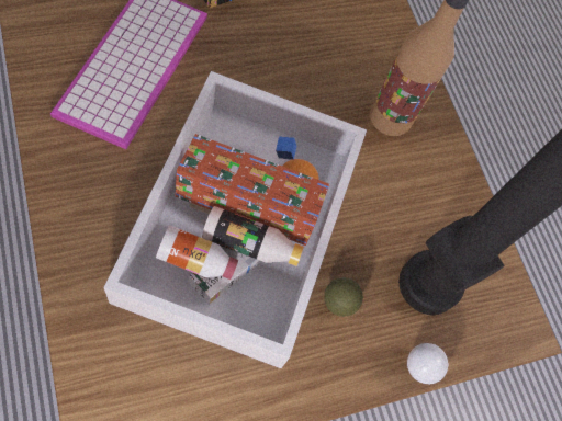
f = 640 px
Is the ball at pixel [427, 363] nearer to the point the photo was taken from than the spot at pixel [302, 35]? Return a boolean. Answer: true
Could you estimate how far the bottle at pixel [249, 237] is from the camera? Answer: 88 cm
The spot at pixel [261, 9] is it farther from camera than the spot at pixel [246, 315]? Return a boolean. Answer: true
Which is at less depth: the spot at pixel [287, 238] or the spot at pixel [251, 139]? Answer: the spot at pixel [287, 238]
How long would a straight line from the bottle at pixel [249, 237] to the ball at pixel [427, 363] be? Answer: 30 cm
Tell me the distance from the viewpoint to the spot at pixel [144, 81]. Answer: 104 cm
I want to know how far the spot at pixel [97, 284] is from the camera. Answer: 91 cm
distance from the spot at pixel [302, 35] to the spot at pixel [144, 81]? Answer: 30 cm
